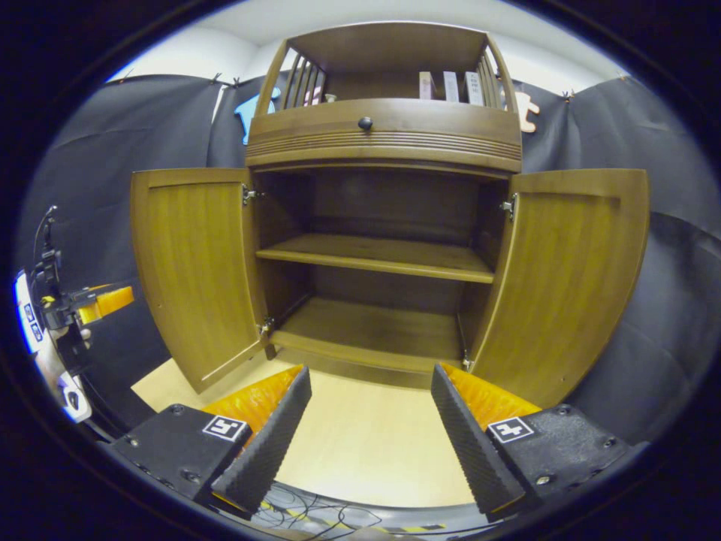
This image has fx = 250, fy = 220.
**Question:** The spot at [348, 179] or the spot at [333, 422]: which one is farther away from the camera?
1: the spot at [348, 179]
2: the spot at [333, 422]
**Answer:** 1

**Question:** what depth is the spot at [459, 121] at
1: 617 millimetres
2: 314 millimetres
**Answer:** 2

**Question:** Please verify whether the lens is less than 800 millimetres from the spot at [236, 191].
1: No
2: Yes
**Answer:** 2

